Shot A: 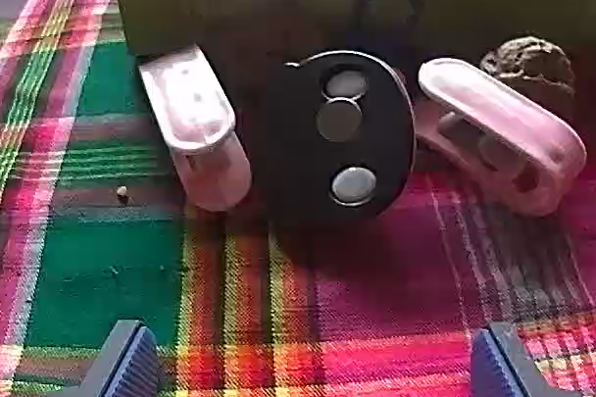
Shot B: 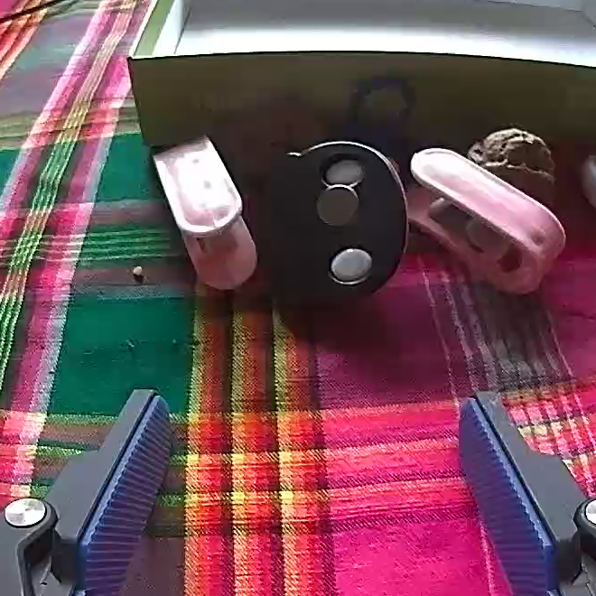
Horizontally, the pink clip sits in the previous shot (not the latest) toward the right.
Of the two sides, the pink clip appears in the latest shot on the right.
